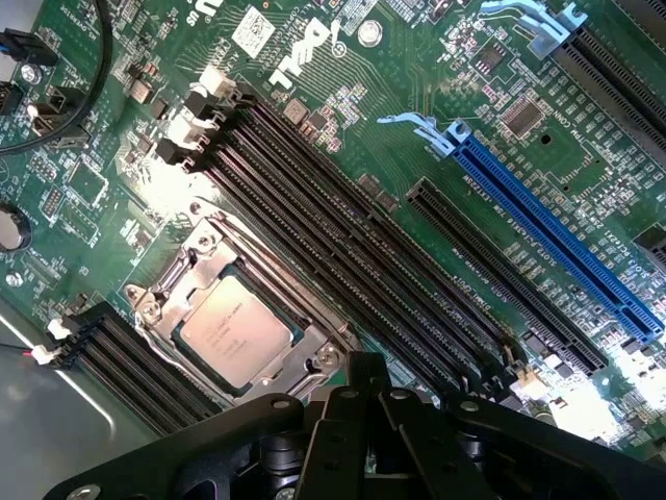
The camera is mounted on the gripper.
[request] In this image, is the small white barcode sticker at column 252, row 31 over 19 centimeters away from the camera? Format: JSON
[reply] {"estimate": false}
[request] In this image, is the processor socket at column 245, row 328 over 30 centimeters away from the camera? Format: JSON
[reply] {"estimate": false}
[request] In this image, is the green motherboard at column 354, row 104 over 40 centimeters away from the camera? Format: JSON
[reply] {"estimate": false}
[request] In this image, is the spot at column 474, row 27 over 8.6 centimeters away from the camera? Format: JSON
[reply] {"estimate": true}
[request] In this image, is the spot at column 464, row 79 over 6.5 centimeters away from the camera? Format: JSON
[reply] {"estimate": true}
